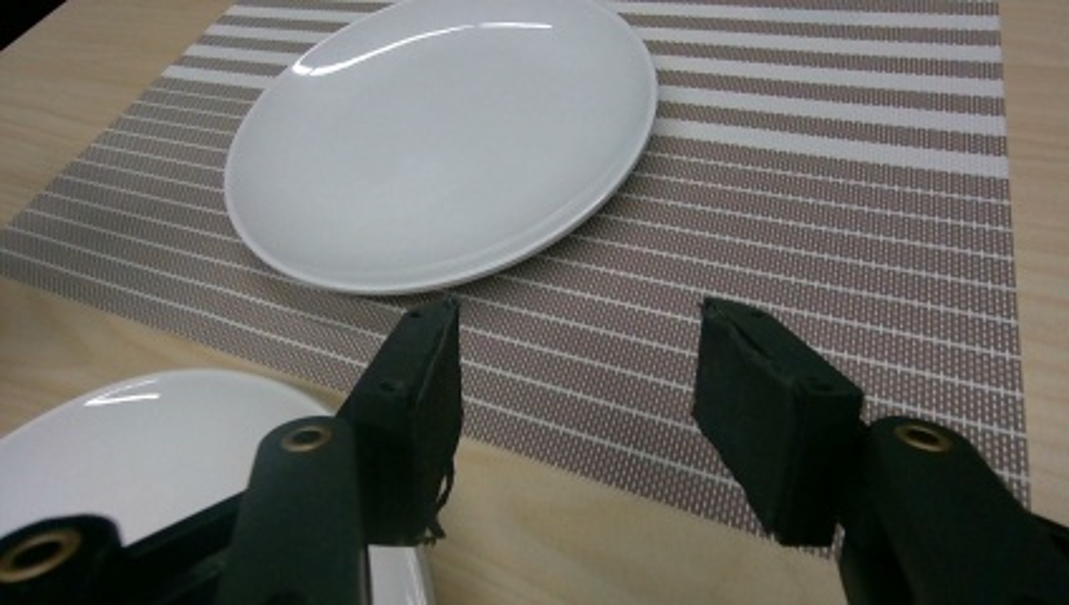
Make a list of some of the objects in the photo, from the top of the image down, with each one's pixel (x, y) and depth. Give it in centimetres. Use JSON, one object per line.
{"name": "white plate", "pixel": [422, 144], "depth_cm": 26.1}
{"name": "brown striped placemat", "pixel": [838, 170], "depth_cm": 21.6}
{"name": "white plate", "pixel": [152, 452], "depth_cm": 19.0}

